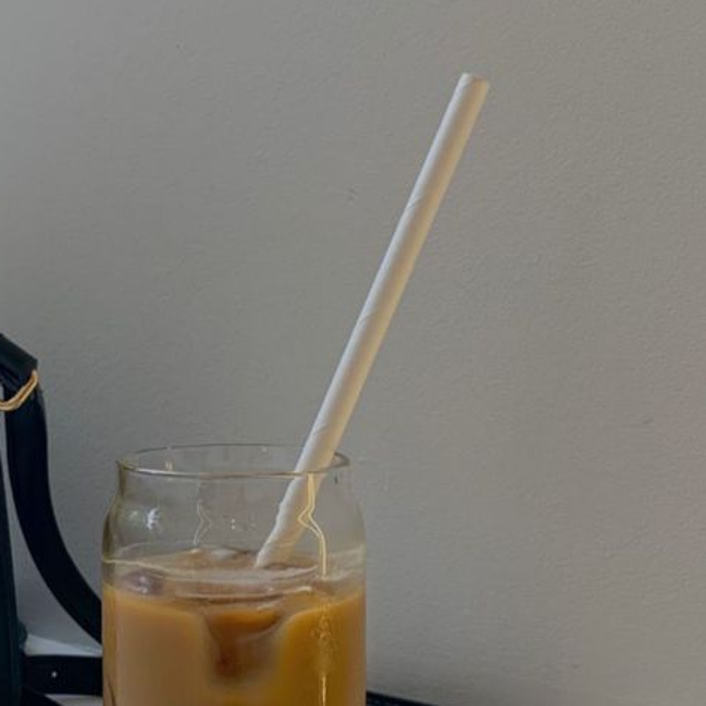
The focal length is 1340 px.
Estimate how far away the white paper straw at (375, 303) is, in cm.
39.6
